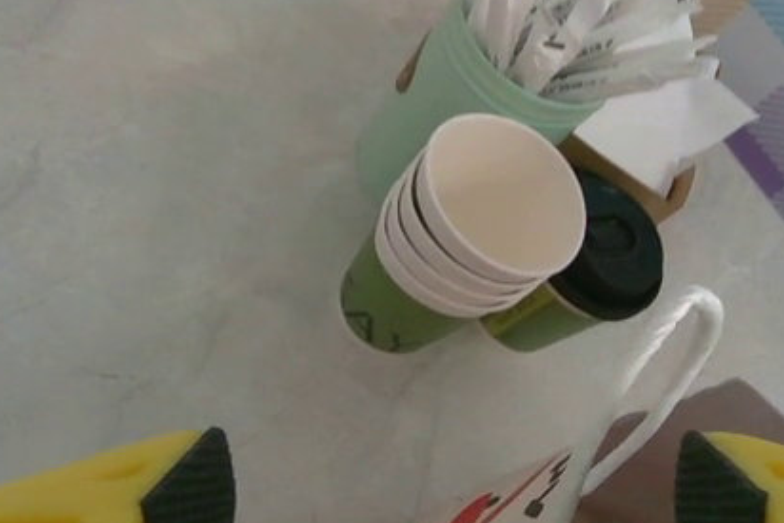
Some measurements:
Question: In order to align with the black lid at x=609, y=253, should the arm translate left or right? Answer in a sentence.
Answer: To grasp the black lid at x=609, y=253, the jaws have to slide right.

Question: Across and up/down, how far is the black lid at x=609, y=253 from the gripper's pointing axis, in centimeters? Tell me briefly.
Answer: Move the gripper 8.9cm right and 14.3cm down.

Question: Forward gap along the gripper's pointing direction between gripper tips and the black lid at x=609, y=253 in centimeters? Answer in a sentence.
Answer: The approach-axis offset between the TCP and the black lid at x=609, y=253 is 29.0cm.

